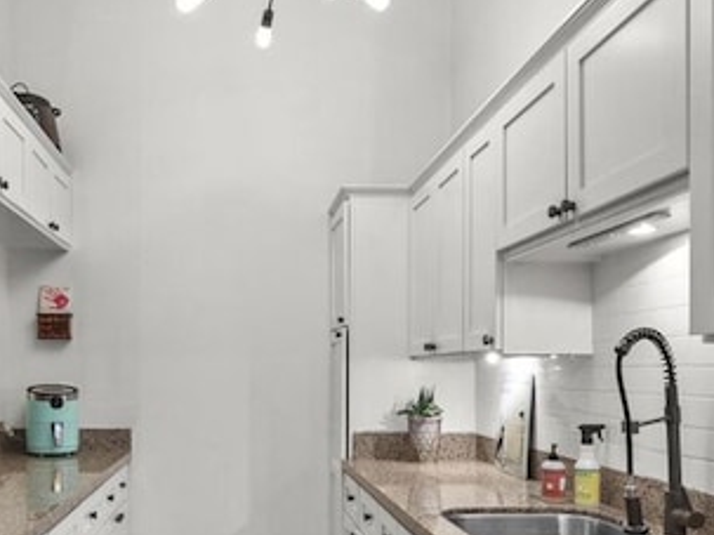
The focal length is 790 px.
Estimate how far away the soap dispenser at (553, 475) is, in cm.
255.7
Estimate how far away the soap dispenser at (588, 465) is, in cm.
240.6
